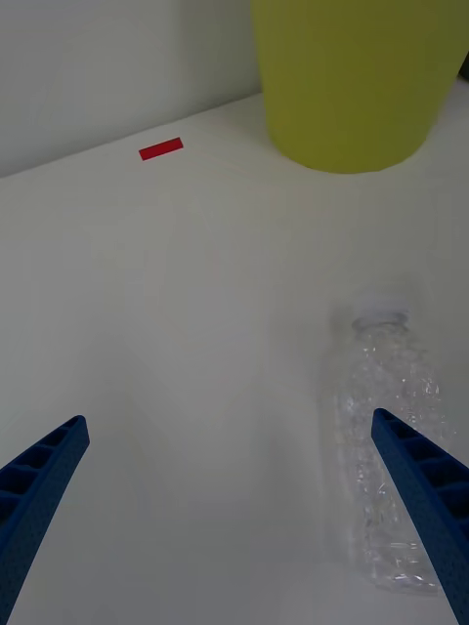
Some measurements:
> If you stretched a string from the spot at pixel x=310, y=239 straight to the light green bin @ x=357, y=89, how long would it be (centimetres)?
11.5 cm
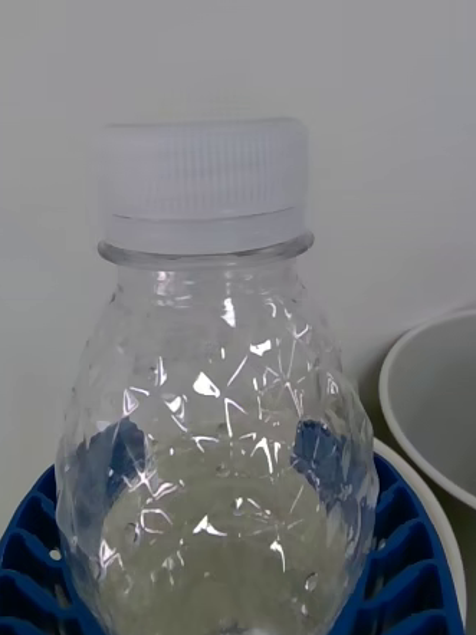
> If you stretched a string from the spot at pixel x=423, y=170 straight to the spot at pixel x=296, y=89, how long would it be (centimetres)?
12.0 cm
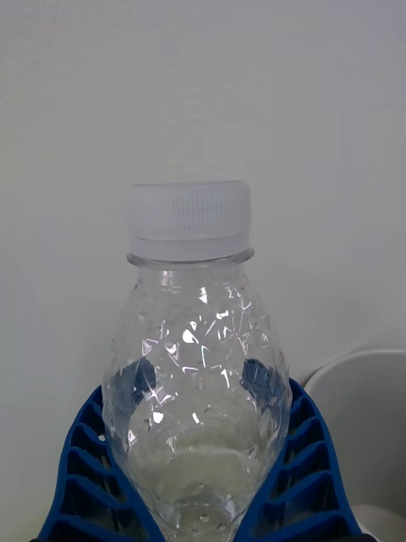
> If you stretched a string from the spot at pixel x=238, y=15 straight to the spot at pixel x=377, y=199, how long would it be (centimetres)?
18.4 cm
